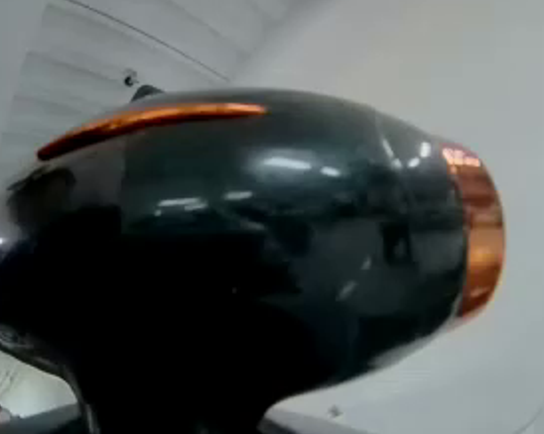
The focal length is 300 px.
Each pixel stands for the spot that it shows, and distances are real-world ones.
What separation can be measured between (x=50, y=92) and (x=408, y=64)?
5.344ft

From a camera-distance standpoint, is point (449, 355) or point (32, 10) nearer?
point (32, 10)

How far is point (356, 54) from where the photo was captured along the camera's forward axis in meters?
1.355

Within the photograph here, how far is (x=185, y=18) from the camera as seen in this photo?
1316mm

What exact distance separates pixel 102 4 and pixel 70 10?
140 millimetres

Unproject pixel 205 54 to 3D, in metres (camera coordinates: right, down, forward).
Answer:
(-0.321, -0.907, 1.550)

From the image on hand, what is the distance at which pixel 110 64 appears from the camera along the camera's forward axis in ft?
4.141

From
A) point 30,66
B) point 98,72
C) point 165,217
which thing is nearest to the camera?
point 165,217

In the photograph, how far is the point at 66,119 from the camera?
134.0cm

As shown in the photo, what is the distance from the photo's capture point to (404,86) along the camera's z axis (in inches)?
48.72

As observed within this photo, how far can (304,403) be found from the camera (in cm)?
129.6

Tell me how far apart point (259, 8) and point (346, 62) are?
563 mm

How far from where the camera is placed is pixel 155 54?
4.505 ft

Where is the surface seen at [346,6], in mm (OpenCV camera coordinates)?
(412, -1021, 1388)

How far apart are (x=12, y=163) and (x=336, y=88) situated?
5.811 feet

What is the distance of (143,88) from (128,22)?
0.384 metres

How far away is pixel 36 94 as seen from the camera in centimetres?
112.4

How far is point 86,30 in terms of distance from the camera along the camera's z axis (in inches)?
41.91

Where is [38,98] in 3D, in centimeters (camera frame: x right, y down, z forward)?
(-109.8, -63.9, 114.7)

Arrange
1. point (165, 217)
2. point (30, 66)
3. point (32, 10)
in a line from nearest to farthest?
1. point (165, 217)
2. point (32, 10)
3. point (30, 66)

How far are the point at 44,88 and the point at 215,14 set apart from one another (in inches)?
36.54

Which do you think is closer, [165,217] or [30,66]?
[165,217]

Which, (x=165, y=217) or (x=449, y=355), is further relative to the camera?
(x=449, y=355)
